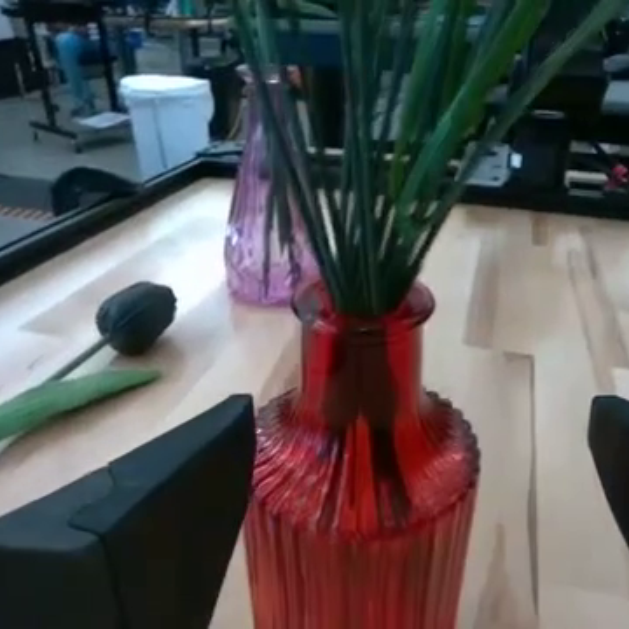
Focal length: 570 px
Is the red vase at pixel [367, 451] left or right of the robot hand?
Pretty sure it's left.
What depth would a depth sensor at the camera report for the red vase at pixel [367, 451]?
Around 11.7 centimetres.
